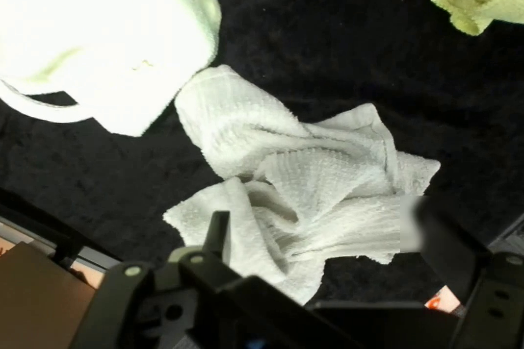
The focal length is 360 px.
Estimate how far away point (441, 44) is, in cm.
25.3
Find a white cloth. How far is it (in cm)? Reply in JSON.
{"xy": [320, 178], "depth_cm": 24.4}
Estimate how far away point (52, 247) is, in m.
0.81
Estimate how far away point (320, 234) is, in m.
0.28
